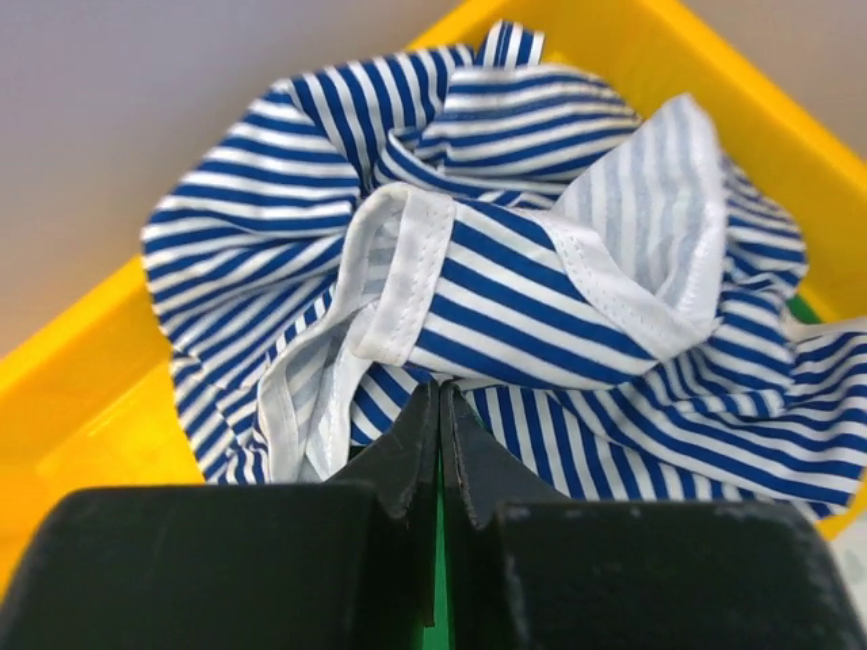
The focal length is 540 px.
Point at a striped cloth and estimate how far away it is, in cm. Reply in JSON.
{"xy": [455, 213], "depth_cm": 16.3}
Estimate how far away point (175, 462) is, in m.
0.250
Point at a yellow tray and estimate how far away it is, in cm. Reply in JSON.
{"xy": [86, 389], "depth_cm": 23.2}
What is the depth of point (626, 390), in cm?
19.0
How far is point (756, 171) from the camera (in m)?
0.238
